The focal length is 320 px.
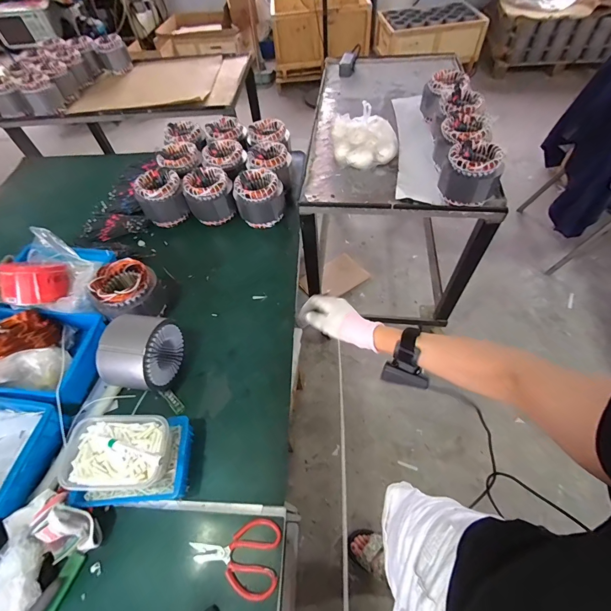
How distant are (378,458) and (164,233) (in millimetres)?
1118

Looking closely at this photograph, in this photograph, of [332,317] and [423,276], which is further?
[423,276]

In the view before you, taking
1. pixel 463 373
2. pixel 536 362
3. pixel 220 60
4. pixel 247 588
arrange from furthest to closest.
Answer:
pixel 220 60
pixel 247 588
pixel 463 373
pixel 536 362

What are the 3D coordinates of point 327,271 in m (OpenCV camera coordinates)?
(0.124, -0.191, 1.804)

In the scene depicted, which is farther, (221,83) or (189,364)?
(221,83)

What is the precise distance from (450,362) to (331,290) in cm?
131.7

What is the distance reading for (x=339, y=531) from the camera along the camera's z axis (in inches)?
45.30

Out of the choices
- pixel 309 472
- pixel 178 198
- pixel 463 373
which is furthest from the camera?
pixel 309 472

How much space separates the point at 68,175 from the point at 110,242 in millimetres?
524

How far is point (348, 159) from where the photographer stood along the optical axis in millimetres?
1023

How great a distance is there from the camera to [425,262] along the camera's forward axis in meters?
1.803

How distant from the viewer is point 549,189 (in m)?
2.030

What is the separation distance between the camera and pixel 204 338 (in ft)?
2.672

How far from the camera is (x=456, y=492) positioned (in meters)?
1.180

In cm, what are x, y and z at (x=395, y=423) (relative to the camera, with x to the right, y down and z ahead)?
(37.6, 49.3, 135.1)

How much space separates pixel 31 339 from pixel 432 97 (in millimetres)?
1366

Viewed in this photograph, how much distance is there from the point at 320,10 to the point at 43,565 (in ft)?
9.779

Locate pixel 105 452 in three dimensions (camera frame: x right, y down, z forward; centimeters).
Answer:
(-35.8, 26.4, 57.9)

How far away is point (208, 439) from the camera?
0.667m

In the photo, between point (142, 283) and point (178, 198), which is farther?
point (178, 198)

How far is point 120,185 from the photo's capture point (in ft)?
3.597

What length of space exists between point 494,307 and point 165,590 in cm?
168.9

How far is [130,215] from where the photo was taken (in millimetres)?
1029
